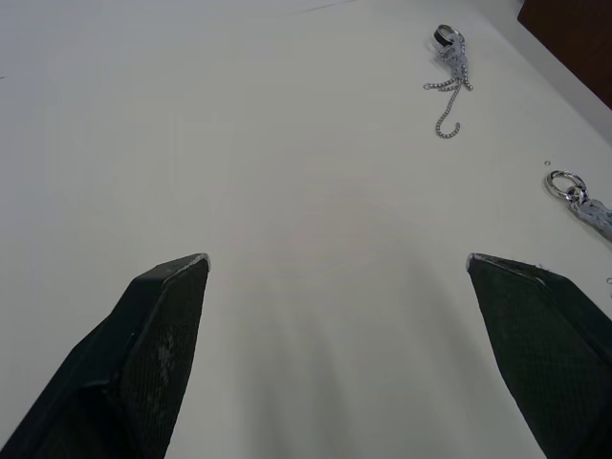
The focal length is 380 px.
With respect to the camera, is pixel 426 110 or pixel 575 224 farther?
pixel 426 110

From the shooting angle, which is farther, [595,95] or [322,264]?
[595,95]

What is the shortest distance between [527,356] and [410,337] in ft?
0.30

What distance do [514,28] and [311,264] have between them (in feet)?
0.80

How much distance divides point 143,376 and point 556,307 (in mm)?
73

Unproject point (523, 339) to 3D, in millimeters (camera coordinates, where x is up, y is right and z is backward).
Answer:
(-23, 45, -77)

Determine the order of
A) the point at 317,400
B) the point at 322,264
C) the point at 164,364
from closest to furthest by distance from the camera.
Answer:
the point at 164,364, the point at 317,400, the point at 322,264

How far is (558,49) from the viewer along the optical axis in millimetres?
255

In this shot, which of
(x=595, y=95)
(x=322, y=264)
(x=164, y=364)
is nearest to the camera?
(x=164, y=364)

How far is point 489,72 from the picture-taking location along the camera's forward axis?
0.843 ft

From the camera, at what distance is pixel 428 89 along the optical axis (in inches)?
9.87

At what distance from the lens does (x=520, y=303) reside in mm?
78

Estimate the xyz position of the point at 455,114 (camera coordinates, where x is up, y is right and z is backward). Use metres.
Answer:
(0.074, 0.094, -0.238)

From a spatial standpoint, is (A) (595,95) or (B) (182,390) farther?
(A) (595,95)

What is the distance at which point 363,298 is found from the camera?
179 millimetres

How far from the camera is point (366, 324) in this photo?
0.565 ft

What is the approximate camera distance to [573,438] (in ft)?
0.21

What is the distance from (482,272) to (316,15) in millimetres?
279

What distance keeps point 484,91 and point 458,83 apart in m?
0.02

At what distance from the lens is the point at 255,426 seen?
0.501ft

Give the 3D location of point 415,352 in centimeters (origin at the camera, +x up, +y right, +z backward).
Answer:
(-5.2, 4.7, -16.2)

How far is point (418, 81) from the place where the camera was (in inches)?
10.05
